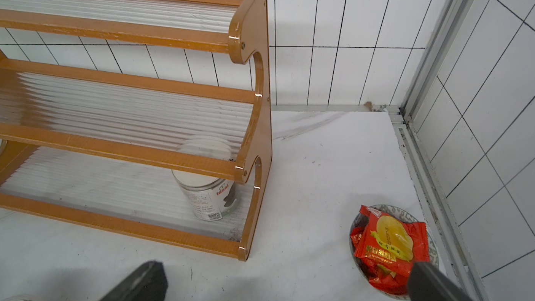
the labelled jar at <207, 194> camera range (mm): 355
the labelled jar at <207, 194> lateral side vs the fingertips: left
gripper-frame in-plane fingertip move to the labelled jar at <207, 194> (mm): left: 112, down: 146
